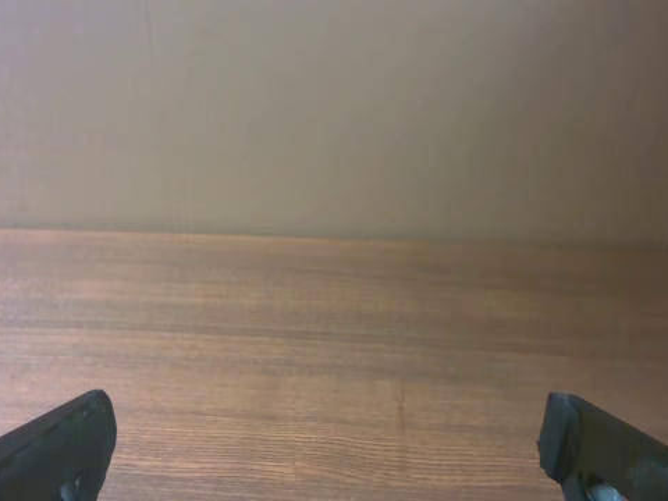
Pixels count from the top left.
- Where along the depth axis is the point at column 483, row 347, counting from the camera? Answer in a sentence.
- From where the picture was taken, the point at column 483, row 347 is about 0.42 m away.
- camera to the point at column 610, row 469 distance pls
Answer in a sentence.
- The depth of the point at column 610, row 469 is 0.07 m.
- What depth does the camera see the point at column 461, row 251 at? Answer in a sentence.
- The point at column 461, row 251 has a depth from the camera of 0.60 m.
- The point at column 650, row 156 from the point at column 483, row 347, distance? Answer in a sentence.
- The 3D distance between the point at column 650, row 156 and the point at column 483, row 347 comes to 0.40 m.
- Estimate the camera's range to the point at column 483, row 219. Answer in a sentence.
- From the lens, the point at column 483, row 219 is about 0.64 m away.
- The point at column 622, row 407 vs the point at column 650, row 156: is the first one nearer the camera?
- yep
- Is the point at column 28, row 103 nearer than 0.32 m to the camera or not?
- nope
